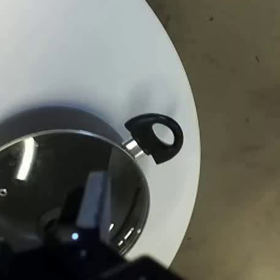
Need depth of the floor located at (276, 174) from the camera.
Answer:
1.85 meters
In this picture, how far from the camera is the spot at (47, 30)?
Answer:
0.58 meters
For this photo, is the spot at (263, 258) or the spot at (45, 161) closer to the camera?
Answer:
The spot at (45, 161)
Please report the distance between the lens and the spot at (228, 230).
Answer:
1.93 meters
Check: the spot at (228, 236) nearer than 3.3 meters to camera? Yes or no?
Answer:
Yes
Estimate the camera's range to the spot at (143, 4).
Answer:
0.60 meters
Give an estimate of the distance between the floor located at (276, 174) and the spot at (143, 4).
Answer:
1.41 meters
